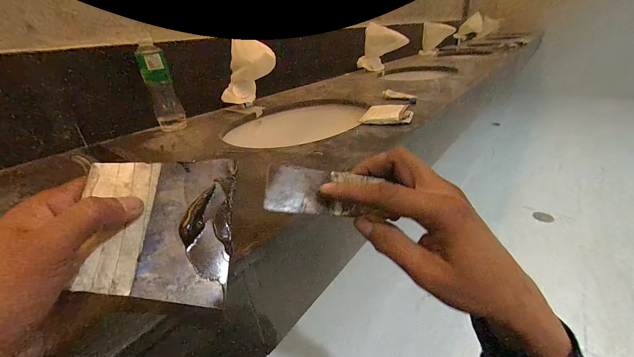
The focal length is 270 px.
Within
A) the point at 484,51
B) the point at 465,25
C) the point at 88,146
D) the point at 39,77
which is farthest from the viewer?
the point at 465,25

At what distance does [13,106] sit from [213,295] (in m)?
0.666

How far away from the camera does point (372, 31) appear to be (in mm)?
1226

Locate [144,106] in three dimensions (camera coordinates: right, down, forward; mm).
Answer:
(-415, -173, 641)

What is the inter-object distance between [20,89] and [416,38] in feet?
6.312

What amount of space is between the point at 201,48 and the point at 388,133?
536 mm

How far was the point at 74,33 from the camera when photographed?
56.3cm

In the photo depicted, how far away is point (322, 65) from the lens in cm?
132.3

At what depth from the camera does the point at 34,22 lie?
0.519m

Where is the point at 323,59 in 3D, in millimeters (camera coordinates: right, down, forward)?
(34, -589, 1326)

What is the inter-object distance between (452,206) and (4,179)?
0.775 m

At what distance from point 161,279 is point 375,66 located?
4.398ft

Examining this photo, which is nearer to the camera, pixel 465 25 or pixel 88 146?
pixel 88 146

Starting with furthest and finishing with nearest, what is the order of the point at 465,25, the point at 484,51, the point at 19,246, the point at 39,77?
1. the point at 465,25
2. the point at 484,51
3. the point at 39,77
4. the point at 19,246

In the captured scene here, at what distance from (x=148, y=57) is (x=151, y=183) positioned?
21.07 inches

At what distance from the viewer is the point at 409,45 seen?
1.818 m

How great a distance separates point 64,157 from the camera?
575 mm

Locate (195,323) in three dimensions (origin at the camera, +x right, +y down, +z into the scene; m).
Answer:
(-0.125, 0.149, 0.276)

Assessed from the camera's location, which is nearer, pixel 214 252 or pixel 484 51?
pixel 214 252

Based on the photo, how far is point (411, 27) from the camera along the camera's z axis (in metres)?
1.770

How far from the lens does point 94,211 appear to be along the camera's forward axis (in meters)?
0.161

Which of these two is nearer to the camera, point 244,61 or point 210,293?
point 210,293

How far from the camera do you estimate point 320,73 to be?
1.355m
